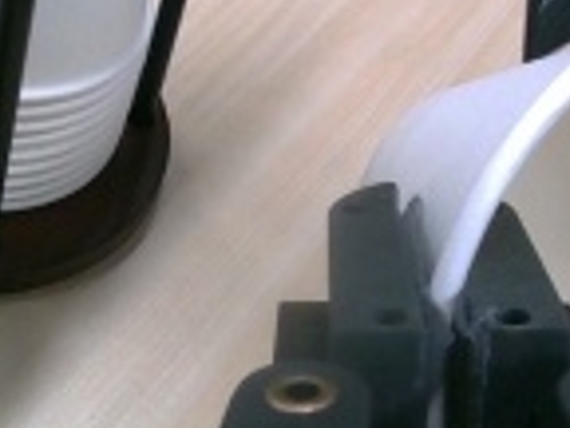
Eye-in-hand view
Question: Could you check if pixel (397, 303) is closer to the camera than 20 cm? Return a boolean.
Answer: true

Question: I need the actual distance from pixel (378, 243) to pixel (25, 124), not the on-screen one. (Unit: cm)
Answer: 12.2 cm

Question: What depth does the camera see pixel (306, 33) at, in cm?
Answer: 32.8 cm

